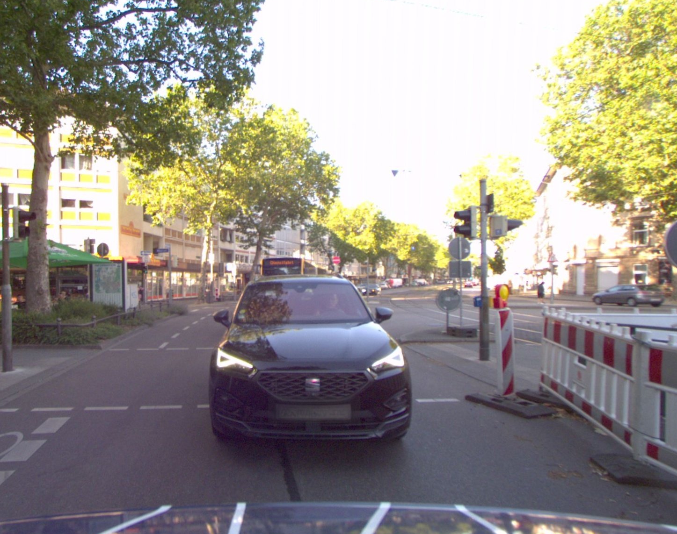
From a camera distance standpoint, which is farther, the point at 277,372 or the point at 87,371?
the point at 87,371

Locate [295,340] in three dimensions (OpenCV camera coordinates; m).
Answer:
(-0.48, 0.75, 4.37)

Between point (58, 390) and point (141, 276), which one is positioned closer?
point (58, 390)

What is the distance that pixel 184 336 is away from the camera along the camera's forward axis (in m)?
12.4

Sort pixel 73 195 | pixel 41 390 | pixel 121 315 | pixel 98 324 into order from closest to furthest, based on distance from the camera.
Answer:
pixel 41 390 → pixel 98 324 → pixel 121 315 → pixel 73 195

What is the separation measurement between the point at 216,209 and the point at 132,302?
16.3m

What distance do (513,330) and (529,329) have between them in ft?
0.53

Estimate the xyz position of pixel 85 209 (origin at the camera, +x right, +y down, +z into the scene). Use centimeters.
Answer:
(-1864, -436, 2829)

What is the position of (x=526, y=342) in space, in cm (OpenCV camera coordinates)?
(203, 88, 544)

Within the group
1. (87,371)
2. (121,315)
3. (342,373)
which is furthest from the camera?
(121,315)

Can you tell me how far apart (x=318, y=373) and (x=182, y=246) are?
4271 cm

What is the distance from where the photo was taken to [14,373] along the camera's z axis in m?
6.76

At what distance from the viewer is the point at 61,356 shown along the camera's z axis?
851 centimetres

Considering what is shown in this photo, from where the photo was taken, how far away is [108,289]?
1483 centimetres

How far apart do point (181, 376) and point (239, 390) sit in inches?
172

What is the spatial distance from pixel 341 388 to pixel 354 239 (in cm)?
7143

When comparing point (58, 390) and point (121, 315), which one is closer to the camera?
point (58, 390)

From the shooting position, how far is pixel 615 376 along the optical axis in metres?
4.04

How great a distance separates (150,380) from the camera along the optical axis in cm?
681

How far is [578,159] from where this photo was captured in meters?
33.5

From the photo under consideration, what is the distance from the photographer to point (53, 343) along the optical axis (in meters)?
8.83

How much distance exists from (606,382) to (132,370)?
703 centimetres

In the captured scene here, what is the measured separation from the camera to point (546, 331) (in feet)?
19.1
